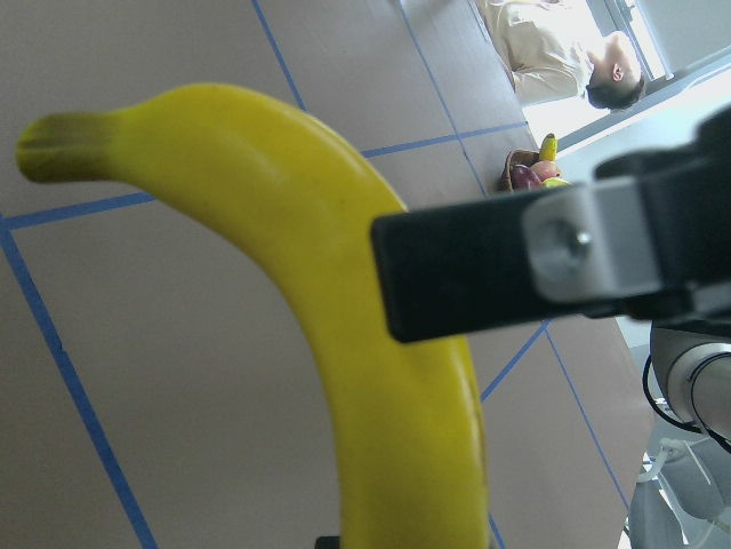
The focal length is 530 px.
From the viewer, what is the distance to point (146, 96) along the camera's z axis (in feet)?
1.72

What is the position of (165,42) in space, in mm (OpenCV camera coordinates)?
(-212, -247, 560)

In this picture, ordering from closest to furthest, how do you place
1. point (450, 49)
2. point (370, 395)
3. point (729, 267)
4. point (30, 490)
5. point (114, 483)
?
point (729, 267), point (370, 395), point (30, 490), point (114, 483), point (450, 49)

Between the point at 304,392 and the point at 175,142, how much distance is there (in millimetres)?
458

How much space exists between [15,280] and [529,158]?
3.248ft

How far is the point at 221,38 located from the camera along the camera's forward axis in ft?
2.04

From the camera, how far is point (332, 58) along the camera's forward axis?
77.9 centimetres

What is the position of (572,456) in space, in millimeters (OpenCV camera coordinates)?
(366, 318, 935)

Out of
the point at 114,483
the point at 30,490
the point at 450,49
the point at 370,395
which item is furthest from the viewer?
the point at 450,49

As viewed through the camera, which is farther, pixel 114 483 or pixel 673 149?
pixel 114 483

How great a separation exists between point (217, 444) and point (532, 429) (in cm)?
57.5

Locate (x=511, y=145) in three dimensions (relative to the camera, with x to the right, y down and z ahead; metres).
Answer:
(0.324, -0.291, 1.179)

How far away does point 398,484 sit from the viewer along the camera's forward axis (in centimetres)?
11.2

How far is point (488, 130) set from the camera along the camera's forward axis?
3.641 feet

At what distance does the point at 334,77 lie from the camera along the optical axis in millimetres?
767

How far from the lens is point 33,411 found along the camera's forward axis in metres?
0.37

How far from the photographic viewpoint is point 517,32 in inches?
74.28

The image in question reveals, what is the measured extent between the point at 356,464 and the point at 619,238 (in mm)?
71

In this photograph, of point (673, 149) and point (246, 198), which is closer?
point (673, 149)

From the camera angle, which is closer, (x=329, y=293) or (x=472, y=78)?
(x=329, y=293)

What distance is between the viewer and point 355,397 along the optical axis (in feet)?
0.37

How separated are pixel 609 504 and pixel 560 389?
0.769ft

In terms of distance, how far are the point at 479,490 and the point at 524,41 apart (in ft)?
6.72
